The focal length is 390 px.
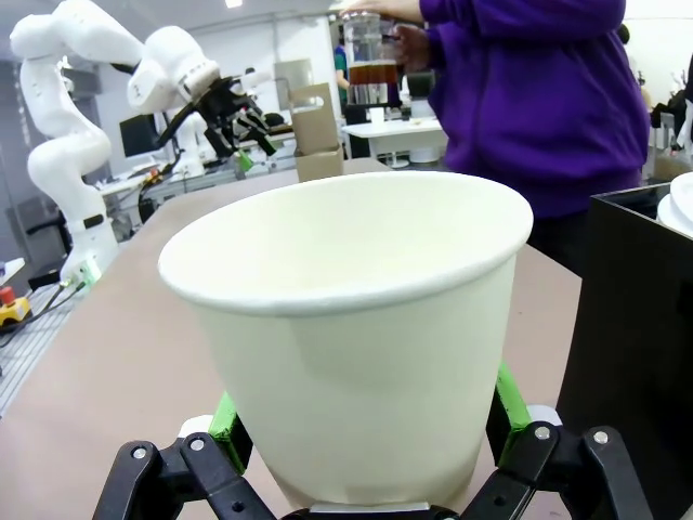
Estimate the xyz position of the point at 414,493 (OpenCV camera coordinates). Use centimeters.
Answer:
(1.7, 5.7, 8.8)

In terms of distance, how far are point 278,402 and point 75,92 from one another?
665.5cm

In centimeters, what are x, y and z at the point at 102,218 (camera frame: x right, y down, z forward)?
(-59.6, -12.4, 83.1)

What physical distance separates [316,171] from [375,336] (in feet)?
2.257

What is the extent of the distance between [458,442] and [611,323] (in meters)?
0.117

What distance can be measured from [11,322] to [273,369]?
1071 mm

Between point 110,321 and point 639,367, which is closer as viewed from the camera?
point 639,367

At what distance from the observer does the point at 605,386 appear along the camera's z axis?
15.9 centimetres

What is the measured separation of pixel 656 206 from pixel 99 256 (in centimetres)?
101.8

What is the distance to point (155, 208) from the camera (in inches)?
89.38

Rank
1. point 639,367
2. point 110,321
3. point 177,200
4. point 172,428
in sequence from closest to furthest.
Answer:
1. point 639,367
2. point 172,428
3. point 110,321
4. point 177,200

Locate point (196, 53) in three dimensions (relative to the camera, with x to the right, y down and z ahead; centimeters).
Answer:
(-27.9, -40.1, 62.2)

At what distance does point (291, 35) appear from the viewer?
5551 millimetres

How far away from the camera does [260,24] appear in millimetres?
5388

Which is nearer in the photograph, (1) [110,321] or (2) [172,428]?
(2) [172,428]

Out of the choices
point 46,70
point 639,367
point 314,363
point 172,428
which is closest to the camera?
point 314,363

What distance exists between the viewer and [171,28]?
0.600 m

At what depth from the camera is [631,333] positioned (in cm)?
13.8

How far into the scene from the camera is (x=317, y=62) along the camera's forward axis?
5784 mm

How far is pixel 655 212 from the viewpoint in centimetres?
16.0

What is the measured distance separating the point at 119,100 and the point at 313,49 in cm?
332.4

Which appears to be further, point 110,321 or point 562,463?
point 110,321

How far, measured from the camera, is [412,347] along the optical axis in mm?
65
